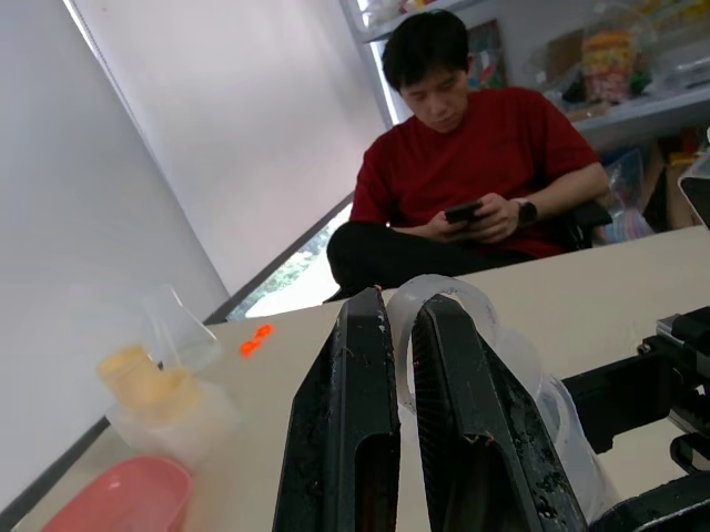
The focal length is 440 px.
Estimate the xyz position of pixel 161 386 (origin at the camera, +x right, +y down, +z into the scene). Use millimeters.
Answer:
(-201, 122, 449)

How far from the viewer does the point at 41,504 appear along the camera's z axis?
456 millimetres

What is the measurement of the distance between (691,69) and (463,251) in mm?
1131

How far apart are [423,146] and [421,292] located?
3.393 ft

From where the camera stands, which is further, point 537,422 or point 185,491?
point 185,491

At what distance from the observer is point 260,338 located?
0.643 m

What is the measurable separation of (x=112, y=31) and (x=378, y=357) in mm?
1039

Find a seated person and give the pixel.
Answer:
(465,166)

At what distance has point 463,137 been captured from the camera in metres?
1.038

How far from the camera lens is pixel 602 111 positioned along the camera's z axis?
4.421 feet

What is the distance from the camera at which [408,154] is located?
3.582ft

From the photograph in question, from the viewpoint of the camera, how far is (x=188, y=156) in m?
0.965

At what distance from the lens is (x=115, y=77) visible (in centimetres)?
84.7

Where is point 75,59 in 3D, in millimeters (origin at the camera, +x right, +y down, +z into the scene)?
(-516, -387, 793)

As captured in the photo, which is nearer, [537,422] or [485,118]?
[537,422]

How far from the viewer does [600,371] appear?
143 millimetres

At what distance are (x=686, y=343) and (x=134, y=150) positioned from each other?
939 millimetres

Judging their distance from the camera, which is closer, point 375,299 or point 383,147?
point 375,299
